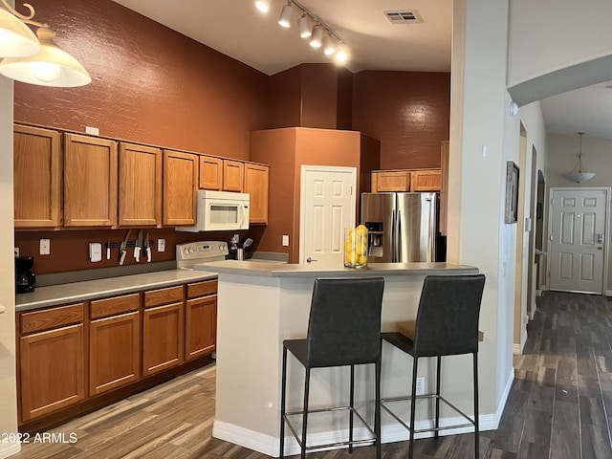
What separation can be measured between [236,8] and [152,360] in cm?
316

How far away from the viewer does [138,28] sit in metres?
4.39

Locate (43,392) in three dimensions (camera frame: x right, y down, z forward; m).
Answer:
(-1.67, 1.04, 3.07)

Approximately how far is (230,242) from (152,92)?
1933 mm

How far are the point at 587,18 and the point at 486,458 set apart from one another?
2.77 m

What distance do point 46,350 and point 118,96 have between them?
2267 millimetres

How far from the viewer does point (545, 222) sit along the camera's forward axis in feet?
31.0

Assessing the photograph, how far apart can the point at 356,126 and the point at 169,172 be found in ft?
9.70

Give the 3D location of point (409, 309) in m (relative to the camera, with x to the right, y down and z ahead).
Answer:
(0.68, 0.53, 3.18)

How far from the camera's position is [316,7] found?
433cm

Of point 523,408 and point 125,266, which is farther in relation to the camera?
point 125,266

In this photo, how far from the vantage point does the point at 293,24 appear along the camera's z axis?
15.7 ft

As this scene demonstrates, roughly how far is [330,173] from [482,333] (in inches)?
126

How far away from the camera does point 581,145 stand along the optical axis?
30.0 ft

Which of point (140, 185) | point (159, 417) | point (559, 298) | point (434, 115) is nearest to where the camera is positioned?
point (159, 417)

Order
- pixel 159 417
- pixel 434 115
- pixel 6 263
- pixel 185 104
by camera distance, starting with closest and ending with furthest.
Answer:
pixel 6 263 < pixel 159 417 < pixel 185 104 < pixel 434 115

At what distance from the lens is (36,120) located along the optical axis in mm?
3590

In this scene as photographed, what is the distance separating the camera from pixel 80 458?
282cm

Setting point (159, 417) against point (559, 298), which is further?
point (559, 298)

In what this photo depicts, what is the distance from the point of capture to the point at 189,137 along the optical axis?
5055mm

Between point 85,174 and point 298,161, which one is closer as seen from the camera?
point 85,174

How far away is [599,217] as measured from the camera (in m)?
9.05

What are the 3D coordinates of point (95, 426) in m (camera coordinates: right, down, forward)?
(-1.43, 1.33, 3.27)
